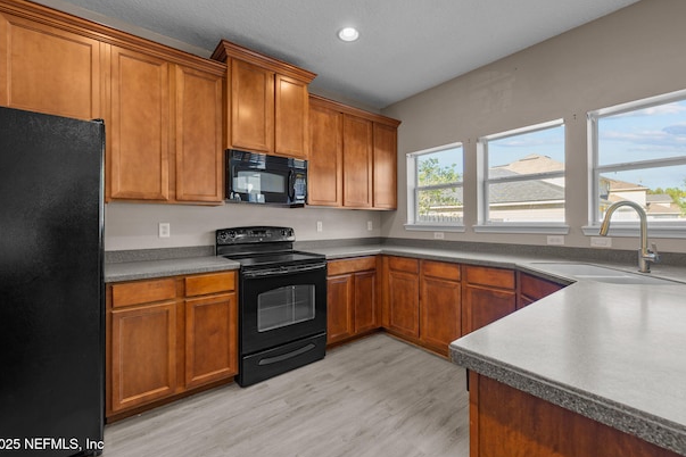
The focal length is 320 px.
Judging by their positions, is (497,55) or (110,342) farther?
(497,55)

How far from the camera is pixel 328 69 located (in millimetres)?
3245

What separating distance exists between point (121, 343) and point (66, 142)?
1.21m

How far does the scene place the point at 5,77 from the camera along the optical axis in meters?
1.81

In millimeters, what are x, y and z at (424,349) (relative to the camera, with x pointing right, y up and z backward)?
(799, -1180, -3137)

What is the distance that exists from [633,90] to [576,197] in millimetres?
830

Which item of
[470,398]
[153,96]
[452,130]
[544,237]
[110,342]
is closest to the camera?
[470,398]

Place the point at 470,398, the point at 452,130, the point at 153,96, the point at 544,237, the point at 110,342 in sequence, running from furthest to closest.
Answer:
the point at 452,130 > the point at 544,237 > the point at 153,96 > the point at 110,342 > the point at 470,398

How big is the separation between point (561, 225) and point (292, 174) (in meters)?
2.38

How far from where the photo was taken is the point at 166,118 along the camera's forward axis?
2.37 m

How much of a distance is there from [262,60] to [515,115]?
7.70ft

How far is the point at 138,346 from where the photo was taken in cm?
205

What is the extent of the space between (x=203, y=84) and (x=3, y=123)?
1350mm

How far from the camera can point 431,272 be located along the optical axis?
3.03 m

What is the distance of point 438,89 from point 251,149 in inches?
87.7

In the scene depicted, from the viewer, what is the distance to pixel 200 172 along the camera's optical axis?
2.53 m

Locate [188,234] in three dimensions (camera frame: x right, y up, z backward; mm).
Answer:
(-1353, -53, -2794)

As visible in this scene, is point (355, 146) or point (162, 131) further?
point (355, 146)

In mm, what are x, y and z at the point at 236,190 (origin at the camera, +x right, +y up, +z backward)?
(-889, 319, -2652)

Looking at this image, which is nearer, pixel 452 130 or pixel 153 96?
pixel 153 96

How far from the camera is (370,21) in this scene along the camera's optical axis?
95.3 inches

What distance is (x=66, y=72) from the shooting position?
6.53 feet

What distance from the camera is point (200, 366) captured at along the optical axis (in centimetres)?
230
